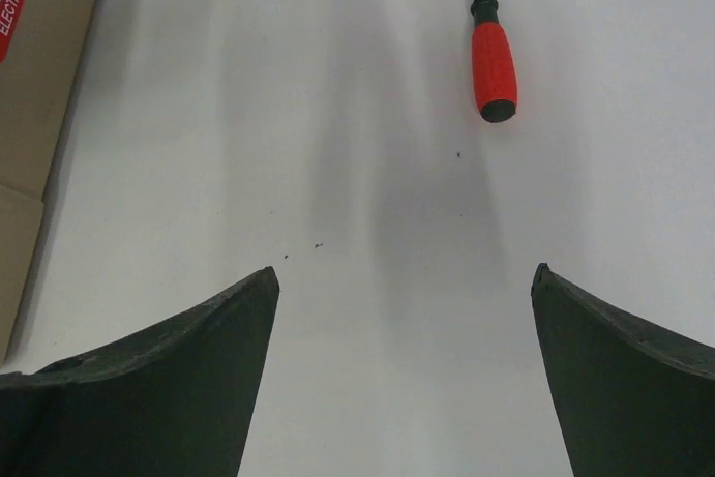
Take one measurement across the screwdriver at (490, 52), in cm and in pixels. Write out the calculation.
Actual size ≈ 2.1 cm
Endpoints: (471, 55), (510, 50)
Size in pixels = √((510 − 471)² + (55 − 50)²) = 39 px
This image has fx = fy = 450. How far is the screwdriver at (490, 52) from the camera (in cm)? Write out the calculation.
Depth = focal length × actual size / size in pixels = 450 × 2.1 / 39 = 24.2 cm
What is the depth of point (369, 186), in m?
0.247
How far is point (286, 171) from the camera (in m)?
0.256
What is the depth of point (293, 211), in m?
0.247
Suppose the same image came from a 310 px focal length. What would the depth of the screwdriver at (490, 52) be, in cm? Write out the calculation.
Depth = focal length × actual size / size in pixels = 310 × 2.1 / 39 = 16.7 cm
